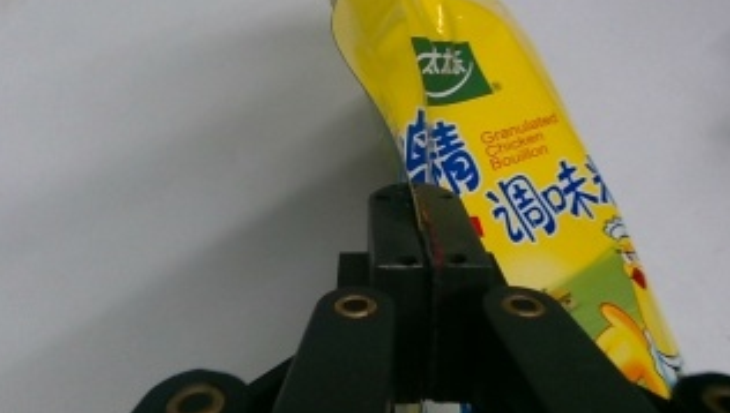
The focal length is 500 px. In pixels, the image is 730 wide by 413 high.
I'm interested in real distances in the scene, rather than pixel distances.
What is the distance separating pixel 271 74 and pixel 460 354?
13.6 centimetres

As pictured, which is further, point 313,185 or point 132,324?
point 313,185

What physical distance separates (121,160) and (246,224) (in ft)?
0.15

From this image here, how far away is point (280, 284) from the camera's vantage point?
158 mm

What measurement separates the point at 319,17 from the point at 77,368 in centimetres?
15.2

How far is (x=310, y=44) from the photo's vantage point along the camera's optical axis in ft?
0.64

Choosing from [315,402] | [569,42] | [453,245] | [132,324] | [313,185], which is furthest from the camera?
[569,42]

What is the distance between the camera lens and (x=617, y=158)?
0.705ft

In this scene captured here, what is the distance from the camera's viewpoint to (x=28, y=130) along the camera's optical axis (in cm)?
15.5

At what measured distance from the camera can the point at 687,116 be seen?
23.7 centimetres

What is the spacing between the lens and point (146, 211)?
0.15 m

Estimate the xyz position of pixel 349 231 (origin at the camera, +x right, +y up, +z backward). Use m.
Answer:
(-0.005, -0.009, -0.171)

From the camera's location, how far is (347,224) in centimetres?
17.2

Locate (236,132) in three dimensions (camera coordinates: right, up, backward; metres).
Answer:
(-0.045, 0.026, -0.173)

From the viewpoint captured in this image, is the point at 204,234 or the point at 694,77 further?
the point at 694,77

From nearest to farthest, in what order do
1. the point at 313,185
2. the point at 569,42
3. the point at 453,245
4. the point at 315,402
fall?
the point at 315,402 < the point at 453,245 < the point at 313,185 < the point at 569,42

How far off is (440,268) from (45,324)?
0.12 m

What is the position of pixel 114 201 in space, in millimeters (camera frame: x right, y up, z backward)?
(-78, 1, -154)

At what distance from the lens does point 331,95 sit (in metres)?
0.19

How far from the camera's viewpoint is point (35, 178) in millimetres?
150

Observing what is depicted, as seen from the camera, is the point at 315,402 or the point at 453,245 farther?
the point at 453,245

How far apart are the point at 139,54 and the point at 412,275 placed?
142mm
